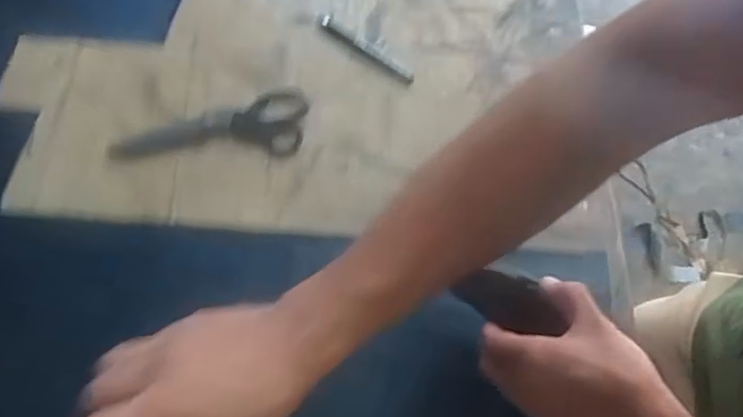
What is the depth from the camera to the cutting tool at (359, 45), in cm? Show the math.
Edges: (317, 16), (414, 78)
Real size parallel to the image plane ≈ 12.5 cm
Size in the image = sqrt((414 - 317)^2 + (78 - 16)^2) = 115 px
Focal length ≈ 540 px
Depth = focal length * real size / size in the image = 540 * 12.5 / 115 = 58.7 cm
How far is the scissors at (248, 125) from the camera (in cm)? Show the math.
Edges: (110, 145), (301, 143)
Real size parallel to the image plane ≈ 19.8 cm
Size in the image = sqrt((301 - 110)^2 + (145 - 143)^2) = 191 px
Depth = focal length * real size / size in the image = 540 * 19.8 / 191 = 56.0 cm
